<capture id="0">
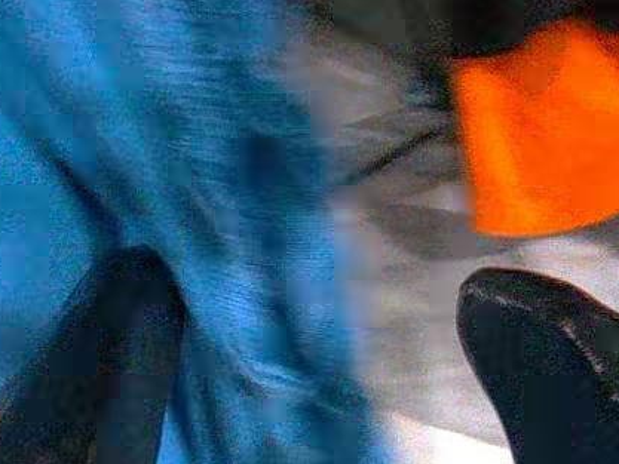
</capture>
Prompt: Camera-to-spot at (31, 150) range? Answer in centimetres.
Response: 8.6 centimetres

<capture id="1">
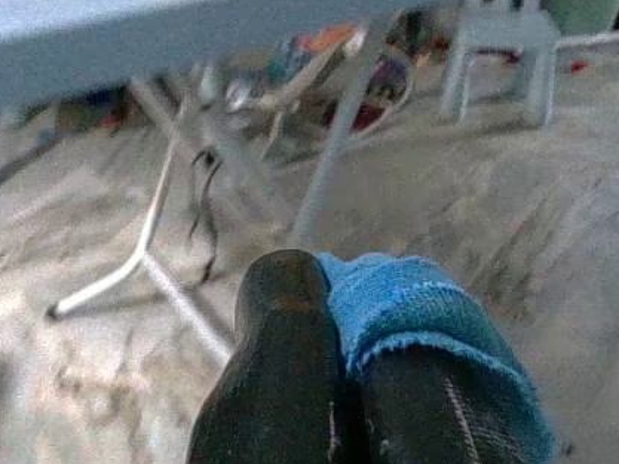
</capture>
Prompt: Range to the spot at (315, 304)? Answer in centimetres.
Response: 7.7 centimetres

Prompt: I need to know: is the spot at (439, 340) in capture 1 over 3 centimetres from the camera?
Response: Yep

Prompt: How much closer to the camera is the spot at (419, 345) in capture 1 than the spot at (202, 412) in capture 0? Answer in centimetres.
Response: 3.2 centimetres

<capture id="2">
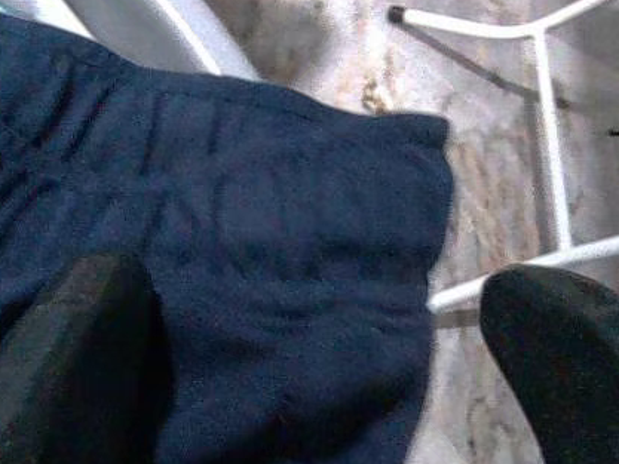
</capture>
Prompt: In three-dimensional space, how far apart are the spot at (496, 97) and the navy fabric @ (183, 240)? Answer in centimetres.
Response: 104.2 centimetres

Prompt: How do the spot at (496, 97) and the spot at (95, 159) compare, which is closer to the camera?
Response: The spot at (95, 159)

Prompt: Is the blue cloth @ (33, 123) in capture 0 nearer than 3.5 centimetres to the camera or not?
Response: Nope

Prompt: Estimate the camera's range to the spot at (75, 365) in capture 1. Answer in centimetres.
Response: 110.0 centimetres

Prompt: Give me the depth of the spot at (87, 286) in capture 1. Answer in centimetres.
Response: 128.6 centimetres

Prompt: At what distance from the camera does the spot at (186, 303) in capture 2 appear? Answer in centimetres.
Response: 10.2 centimetres

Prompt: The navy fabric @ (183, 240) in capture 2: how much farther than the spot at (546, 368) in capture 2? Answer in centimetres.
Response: 3.0 centimetres

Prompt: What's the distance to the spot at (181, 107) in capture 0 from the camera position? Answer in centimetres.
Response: 7.2 centimetres

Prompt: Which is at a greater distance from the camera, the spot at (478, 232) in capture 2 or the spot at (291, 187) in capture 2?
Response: The spot at (478, 232) in capture 2

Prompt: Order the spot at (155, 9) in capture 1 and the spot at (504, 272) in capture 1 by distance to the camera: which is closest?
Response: The spot at (155, 9) in capture 1

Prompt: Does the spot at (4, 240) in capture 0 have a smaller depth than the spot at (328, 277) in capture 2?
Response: Yep

